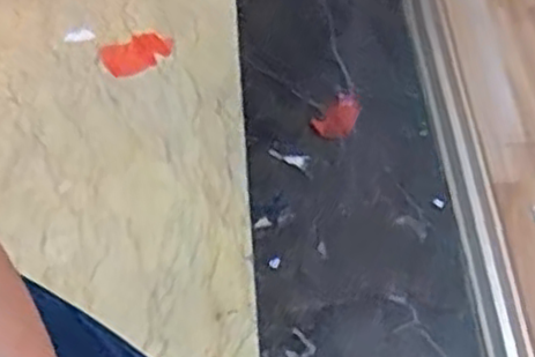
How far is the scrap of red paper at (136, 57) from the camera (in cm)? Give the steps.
Edges: (103, 66), (172, 39)
Real span: about 8.0 cm
Span in pixels = sqrt((172 - 103)^2 + (66 - 39)^2) = 74 px
Focal length: about 820 px
Distance = focal length * real span / span in pixels = 820 * 8.0 / 74 = 88.6 cm
